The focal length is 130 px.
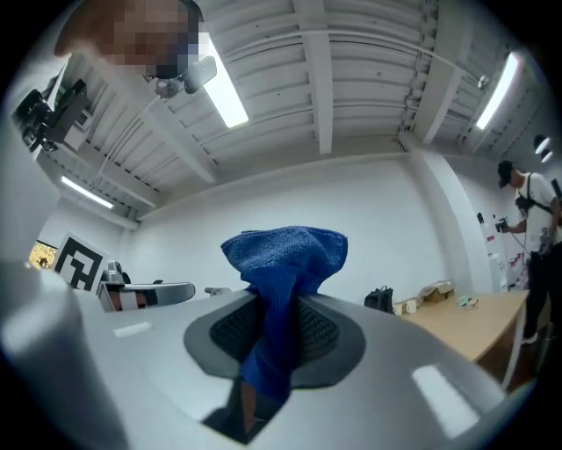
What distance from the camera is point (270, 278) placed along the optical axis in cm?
8.8

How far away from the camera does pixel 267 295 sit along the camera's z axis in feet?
0.290

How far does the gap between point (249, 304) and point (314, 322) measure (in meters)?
0.043

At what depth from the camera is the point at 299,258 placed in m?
0.092

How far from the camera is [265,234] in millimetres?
100

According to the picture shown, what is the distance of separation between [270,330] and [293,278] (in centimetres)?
4.8

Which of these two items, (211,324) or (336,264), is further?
(336,264)

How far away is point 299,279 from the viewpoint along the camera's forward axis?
0.308 ft

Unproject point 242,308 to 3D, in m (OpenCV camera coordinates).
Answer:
(-0.024, 0.054, 0.071)

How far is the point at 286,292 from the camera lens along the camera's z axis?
0.287 feet

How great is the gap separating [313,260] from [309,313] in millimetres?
37

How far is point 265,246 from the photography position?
0.098m

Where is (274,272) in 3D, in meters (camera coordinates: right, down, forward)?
(-0.005, 0.036, 0.088)

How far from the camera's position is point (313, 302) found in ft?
0.247

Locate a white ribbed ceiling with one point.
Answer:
(370, 70)

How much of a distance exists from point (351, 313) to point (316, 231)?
60 millimetres
